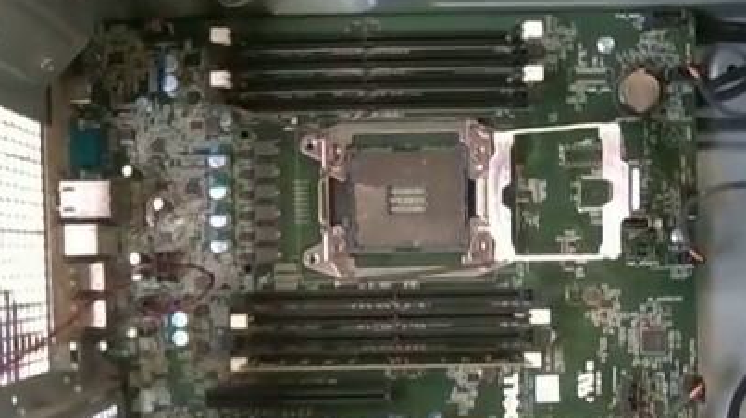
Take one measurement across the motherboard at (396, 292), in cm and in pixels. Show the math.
Actual size ≈ 28.5 cm
Edges: (115, 299), (695, 286)
Size in the image = √((695 − 115)² + (299 − 286)²) = 580 px
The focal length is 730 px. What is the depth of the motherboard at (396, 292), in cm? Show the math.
Depth = focal length × actual size ÷ size in the image = 730 × 28.5 ÷ 580 = 35.9 cm
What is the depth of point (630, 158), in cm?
35.8
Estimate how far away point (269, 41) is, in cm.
35.4
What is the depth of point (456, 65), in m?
0.354
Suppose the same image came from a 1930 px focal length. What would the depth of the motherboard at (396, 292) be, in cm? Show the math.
Depth = focal length × actual size ÷ size in the image = 1930 × 28.5 ÷ 580 = 94.8 cm
